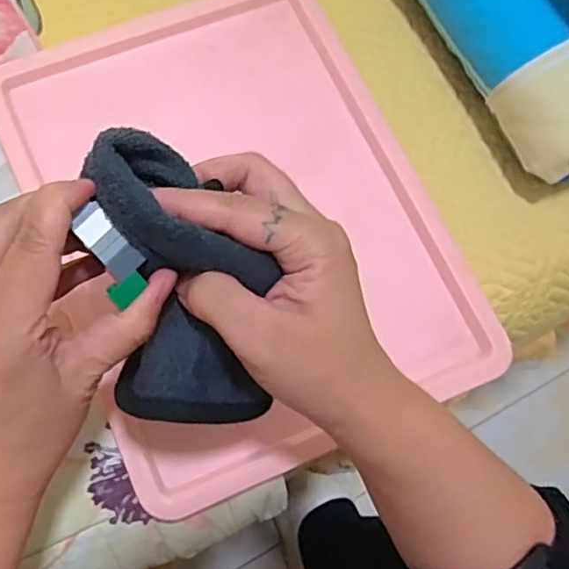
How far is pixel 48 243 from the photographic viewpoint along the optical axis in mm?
228

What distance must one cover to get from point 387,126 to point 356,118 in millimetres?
21

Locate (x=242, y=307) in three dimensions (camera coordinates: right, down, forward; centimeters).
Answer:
(-1.8, 0.9, 24.6)

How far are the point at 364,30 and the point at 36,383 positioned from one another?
343mm

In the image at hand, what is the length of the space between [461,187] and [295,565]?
53.3 cm

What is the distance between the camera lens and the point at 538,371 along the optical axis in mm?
879

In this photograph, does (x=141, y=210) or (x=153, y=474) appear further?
(x=153, y=474)

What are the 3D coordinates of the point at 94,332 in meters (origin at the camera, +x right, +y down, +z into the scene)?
(-0.081, 0.020, 0.250)

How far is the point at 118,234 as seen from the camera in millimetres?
252

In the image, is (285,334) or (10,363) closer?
(10,363)

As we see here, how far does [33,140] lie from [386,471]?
29.0cm

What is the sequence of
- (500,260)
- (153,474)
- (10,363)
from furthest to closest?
1. (500,260)
2. (153,474)
3. (10,363)

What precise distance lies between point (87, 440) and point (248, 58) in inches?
10.87

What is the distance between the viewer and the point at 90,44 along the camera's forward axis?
408mm

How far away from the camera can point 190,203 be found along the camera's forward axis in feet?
0.827

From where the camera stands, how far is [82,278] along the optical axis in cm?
27.8

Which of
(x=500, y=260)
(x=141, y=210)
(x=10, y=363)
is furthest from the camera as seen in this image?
(x=500, y=260)

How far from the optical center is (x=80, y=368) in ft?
0.811

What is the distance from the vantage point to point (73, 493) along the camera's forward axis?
324 mm

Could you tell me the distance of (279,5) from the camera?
0.442 meters

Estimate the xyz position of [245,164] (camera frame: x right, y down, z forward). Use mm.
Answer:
(-20, -55, 286)

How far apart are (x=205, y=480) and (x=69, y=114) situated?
249 mm
